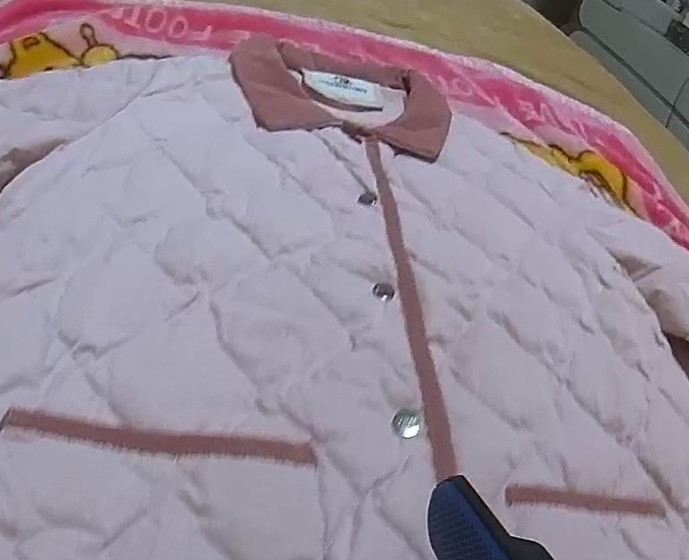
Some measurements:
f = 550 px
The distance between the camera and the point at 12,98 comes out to 39.5 cm.
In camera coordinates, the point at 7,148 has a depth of 34.2 cm.
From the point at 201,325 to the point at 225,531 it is 12.1 cm.
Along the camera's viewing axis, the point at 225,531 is 19.9 cm out.
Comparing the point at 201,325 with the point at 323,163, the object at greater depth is the point at 323,163.
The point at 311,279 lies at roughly 34.3 cm from the camera.
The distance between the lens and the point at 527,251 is 44.7 cm.
